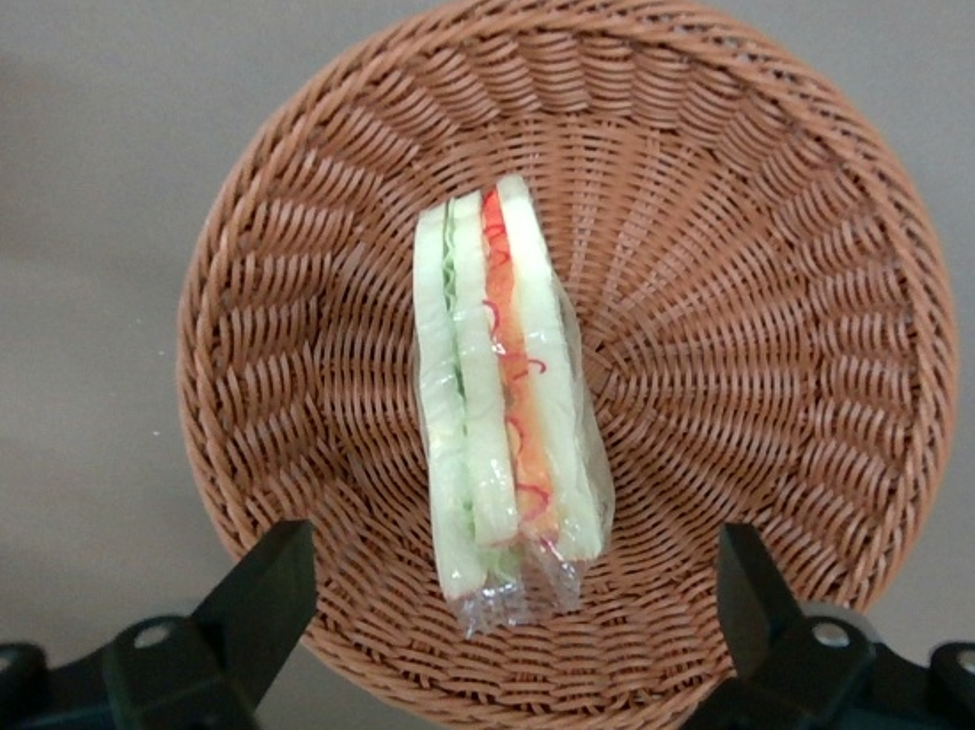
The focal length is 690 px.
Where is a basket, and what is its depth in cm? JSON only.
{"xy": [747, 256], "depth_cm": 29.0}
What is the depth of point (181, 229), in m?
0.30
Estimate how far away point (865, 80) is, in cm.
29.5
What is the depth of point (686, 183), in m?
0.29
